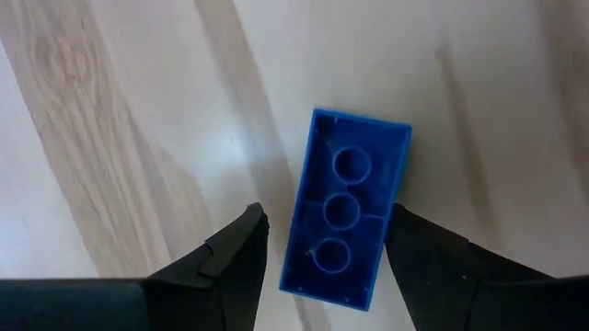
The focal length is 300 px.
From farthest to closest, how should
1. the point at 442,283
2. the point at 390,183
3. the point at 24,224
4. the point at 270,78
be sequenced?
the point at 24,224, the point at 270,78, the point at 390,183, the point at 442,283

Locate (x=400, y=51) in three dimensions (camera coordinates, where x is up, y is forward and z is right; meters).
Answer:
(0.044, 0.111, 0.039)

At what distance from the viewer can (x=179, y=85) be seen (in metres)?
0.123

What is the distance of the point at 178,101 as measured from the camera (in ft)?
0.405

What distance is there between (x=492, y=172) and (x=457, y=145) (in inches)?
0.66

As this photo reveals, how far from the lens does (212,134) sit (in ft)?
0.405

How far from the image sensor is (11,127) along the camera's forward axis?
13.4 centimetres

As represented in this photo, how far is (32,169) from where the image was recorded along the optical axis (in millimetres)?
135

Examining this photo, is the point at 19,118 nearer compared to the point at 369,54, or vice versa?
the point at 369,54

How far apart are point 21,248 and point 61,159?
50mm

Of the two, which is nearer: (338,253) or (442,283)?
(442,283)

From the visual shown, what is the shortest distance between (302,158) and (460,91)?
0.065 meters

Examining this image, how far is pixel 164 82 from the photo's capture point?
0.404 ft

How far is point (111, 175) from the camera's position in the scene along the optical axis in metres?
0.131

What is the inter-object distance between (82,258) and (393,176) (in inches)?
5.65

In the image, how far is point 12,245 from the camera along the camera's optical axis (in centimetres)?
14.1

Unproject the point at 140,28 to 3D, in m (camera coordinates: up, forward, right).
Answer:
(0.057, 0.122, -0.065)

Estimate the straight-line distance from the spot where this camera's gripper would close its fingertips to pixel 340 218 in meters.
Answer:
0.013

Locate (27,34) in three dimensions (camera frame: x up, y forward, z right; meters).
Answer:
(0.058, 0.128, -0.117)

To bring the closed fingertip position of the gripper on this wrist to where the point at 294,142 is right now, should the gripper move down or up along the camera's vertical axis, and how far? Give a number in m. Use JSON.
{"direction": "up", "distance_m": 0.029}

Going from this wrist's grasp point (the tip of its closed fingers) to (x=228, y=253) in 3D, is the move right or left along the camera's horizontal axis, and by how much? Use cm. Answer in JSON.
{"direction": "left", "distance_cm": 2.6}

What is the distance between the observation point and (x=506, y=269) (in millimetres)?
60

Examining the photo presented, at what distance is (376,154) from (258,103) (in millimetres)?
52

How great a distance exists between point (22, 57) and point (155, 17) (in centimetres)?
6.5

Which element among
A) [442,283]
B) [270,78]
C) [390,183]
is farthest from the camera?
[270,78]

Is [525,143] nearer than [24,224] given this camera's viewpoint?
Yes

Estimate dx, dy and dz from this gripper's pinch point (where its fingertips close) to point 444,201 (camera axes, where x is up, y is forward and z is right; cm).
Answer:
(0.6, 0.6, 4.7)
